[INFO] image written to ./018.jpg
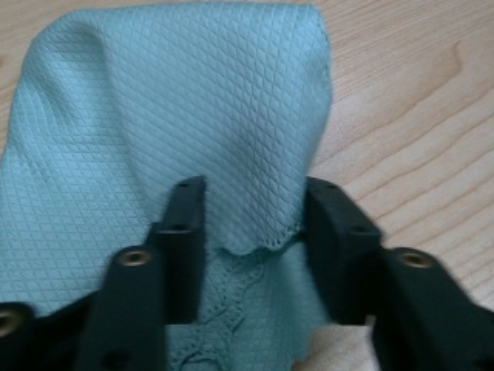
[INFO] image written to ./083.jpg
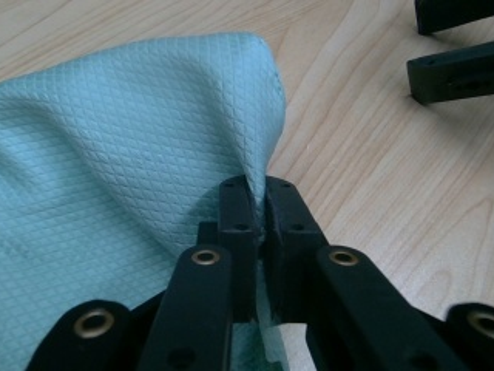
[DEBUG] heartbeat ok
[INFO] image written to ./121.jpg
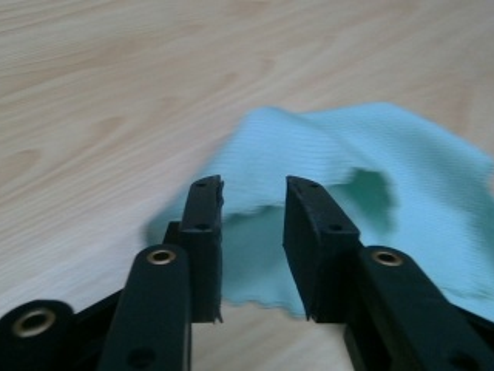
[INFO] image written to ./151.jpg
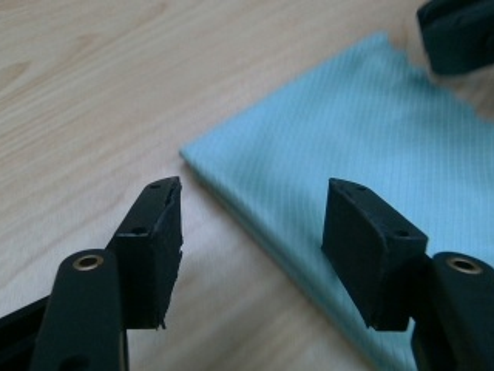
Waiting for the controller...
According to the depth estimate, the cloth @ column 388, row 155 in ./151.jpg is 5.9 inches from the camera.
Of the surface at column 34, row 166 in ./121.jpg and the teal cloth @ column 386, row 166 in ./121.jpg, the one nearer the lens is the surface at column 34, row 166 in ./121.jpg.
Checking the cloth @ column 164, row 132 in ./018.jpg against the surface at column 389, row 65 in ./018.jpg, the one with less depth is the cloth @ column 164, row 132 in ./018.jpg.
